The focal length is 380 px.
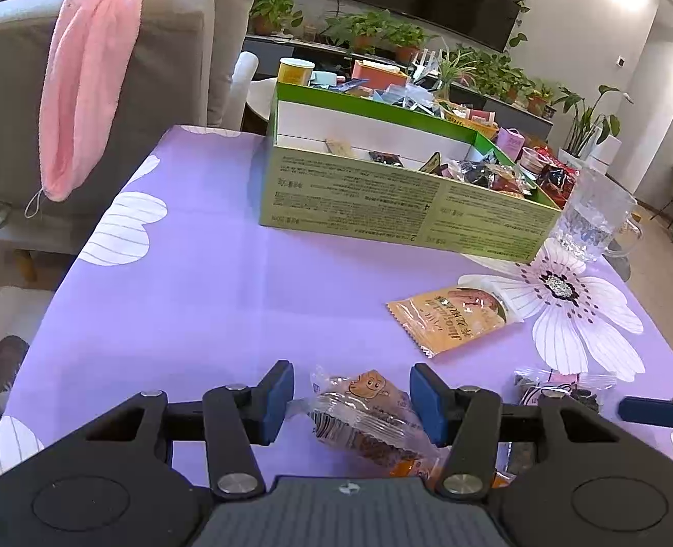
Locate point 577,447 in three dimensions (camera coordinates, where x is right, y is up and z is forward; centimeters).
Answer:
(4.8, -3.5, 6.1)

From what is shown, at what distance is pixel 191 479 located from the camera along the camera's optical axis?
0.142 metres

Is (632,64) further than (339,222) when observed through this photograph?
Yes

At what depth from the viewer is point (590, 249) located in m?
0.412

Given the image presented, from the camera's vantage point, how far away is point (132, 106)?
1.420 ft

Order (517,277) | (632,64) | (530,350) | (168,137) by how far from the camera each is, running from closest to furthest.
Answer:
(530,350)
(517,277)
(168,137)
(632,64)

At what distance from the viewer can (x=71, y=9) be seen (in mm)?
276

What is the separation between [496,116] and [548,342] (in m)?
2.694

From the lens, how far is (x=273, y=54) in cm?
204.6

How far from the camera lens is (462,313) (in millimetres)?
262

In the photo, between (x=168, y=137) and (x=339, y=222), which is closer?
(x=339, y=222)

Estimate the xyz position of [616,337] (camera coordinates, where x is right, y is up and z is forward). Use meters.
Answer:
(0.284, -0.064, 0.314)

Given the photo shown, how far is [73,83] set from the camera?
1.065 ft

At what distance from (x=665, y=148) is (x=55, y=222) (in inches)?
200.03

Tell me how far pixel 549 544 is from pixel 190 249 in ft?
0.863

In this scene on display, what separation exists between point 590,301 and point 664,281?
2790mm

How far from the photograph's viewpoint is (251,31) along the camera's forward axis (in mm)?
2013

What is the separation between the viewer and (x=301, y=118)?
0.443 metres

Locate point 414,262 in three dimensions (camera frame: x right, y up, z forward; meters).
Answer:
(0.064, 0.009, 0.316)

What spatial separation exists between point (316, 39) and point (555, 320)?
96.52 inches

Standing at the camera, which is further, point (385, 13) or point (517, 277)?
point (385, 13)

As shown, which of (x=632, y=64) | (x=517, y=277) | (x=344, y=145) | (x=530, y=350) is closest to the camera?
(x=530, y=350)

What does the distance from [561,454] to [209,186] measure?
0.330m
